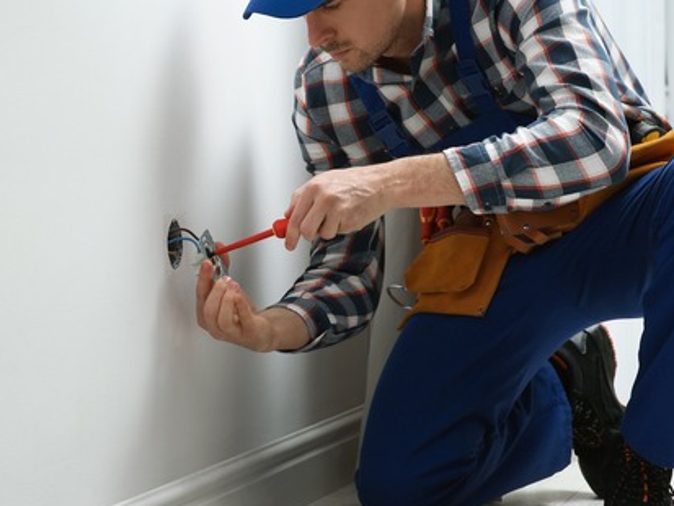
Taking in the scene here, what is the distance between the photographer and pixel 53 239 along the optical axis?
4.55 ft

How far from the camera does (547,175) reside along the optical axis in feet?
5.07

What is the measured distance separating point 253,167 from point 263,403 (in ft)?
1.01

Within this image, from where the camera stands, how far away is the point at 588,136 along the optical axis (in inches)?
61.1

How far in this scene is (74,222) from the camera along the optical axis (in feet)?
4.66

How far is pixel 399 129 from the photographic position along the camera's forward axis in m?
1.77

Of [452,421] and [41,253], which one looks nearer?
[41,253]

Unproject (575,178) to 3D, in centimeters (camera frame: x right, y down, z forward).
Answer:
(26, -8, 155)

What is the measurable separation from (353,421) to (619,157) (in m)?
0.71

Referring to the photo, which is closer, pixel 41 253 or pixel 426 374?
pixel 41 253

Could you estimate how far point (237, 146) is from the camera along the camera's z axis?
1775 millimetres

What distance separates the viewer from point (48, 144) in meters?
1.37

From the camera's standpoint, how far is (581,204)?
1.73 meters

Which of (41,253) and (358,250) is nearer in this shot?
(41,253)

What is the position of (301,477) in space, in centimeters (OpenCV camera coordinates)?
(-5, 31, 195)

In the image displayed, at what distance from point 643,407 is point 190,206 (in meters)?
0.57

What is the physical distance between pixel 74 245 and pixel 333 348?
0.73 m

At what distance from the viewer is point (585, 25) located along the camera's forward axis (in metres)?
1.62

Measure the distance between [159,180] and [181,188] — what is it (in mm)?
57

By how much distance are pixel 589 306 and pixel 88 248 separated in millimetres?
666

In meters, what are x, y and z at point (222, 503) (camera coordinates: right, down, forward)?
(-0.14, 0.30, 1.73)
